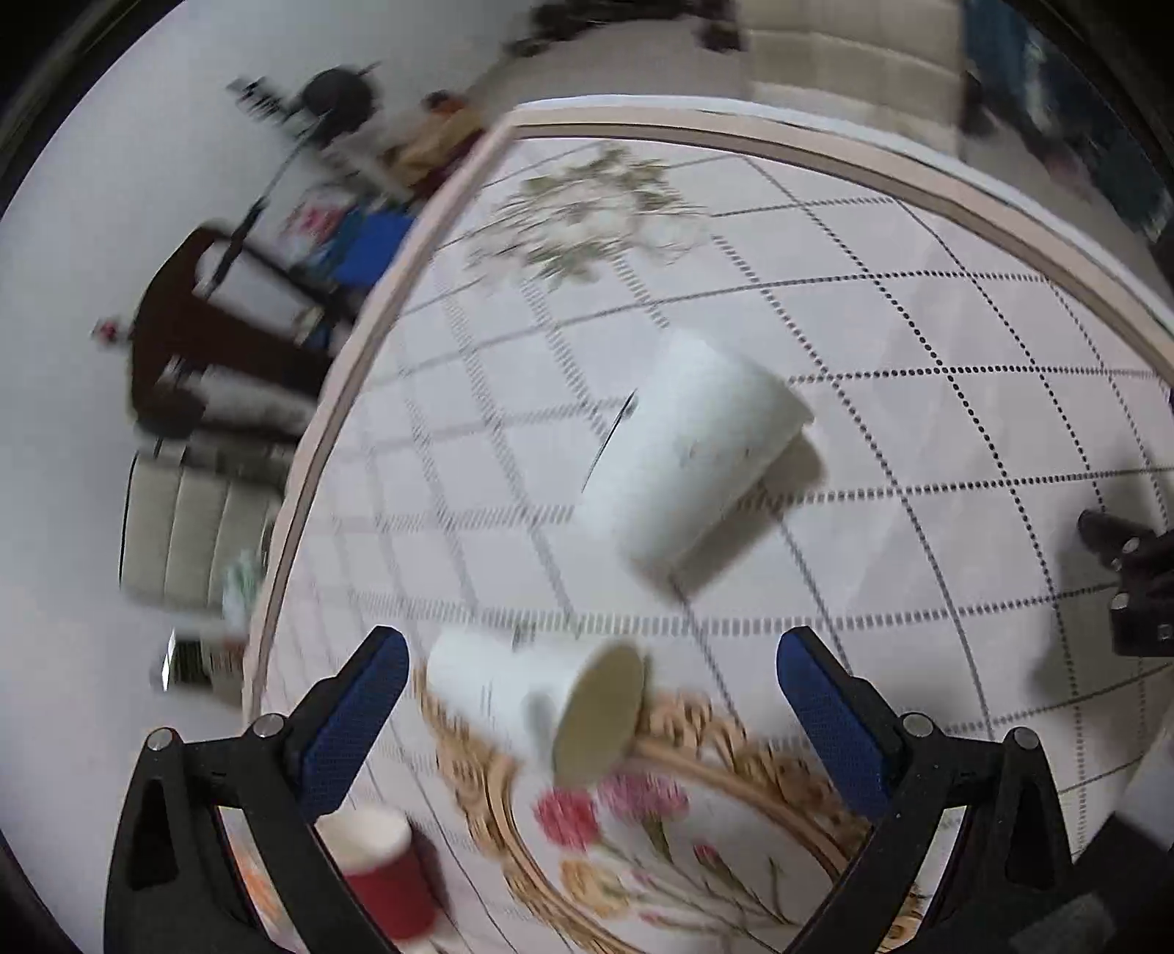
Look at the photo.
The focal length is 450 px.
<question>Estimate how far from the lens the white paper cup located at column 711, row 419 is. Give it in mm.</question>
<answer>About 148 mm.</answer>
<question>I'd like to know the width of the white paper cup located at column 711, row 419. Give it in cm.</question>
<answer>About 5.5 cm.</answer>
